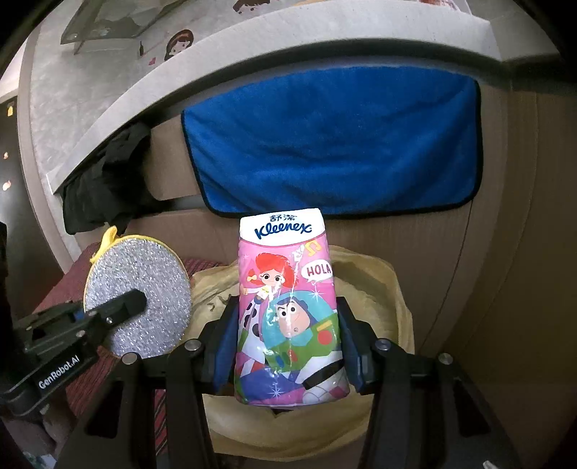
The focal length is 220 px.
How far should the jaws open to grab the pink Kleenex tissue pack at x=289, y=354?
4.7 cm.
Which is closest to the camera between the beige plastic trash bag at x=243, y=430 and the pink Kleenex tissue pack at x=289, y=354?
The pink Kleenex tissue pack.
